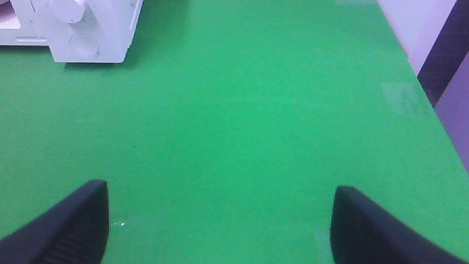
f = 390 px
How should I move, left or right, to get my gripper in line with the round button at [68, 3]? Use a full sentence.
To reach the round button at [68, 3], the hand has to go left.
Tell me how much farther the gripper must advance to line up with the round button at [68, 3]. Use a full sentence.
The remaining forward travel before the fingers are even with the round button at [68, 3] is 34.6 centimetres.
